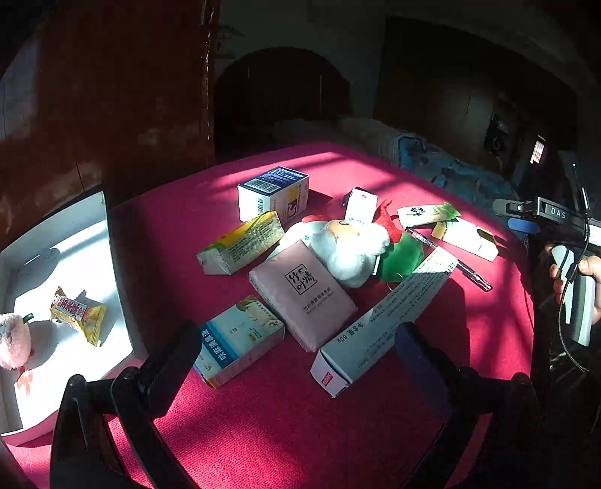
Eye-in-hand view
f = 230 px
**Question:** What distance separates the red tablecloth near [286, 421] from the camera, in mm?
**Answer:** About 126 mm

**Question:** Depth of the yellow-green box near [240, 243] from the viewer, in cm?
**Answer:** About 19.2 cm

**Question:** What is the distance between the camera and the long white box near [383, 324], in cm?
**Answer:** About 14.2 cm

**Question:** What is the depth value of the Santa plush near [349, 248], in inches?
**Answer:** About 7.0 in

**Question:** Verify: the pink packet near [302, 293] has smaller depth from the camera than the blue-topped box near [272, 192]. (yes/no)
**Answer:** Yes

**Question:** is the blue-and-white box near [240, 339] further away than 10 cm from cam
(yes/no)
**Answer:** Yes

